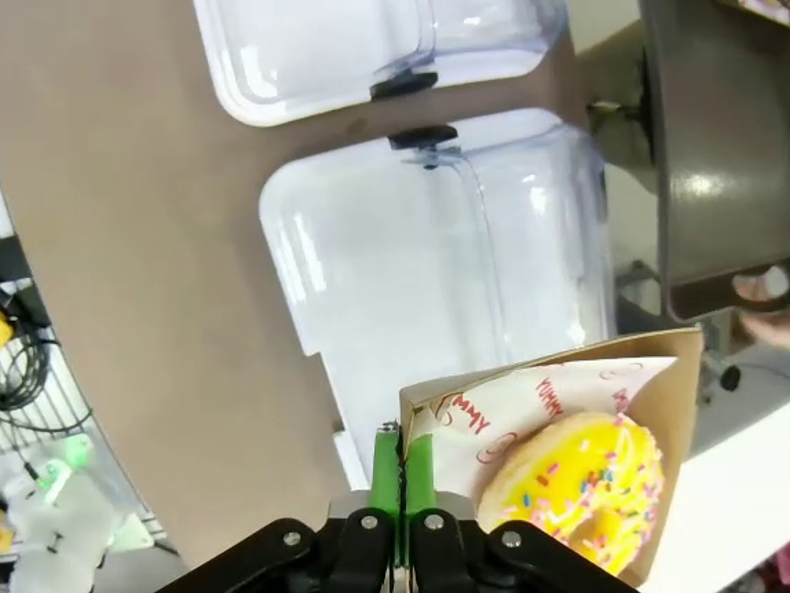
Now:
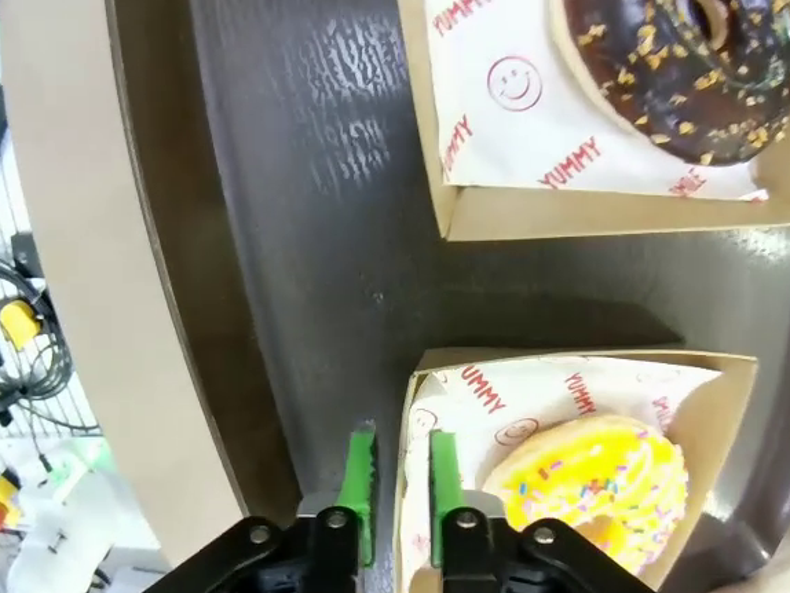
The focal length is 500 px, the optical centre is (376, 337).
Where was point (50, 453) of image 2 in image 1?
[34, 461]
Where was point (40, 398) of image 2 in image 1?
[17, 407]
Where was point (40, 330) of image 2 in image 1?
[13, 334]
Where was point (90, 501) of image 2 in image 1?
[80, 501]
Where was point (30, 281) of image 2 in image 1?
[1, 285]
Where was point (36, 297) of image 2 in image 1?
[8, 300]
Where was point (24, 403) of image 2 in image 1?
[2, 416]
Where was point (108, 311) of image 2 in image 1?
[89, 278]
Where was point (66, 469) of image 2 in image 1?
[52, 474]
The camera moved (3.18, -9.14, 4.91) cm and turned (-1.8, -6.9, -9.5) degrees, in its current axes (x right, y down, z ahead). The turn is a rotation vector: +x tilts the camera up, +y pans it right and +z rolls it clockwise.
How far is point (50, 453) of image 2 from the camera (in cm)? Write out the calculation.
Match in image 1: (34, 461)
Lens distortion: too large to triangulate
Estimated depth ≈ 65.4 cm
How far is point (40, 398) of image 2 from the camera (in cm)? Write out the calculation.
Match in image 1: (17, 407)
Lens distortion: too large to triangulate
Estimated depth ≈ 62.1 cm
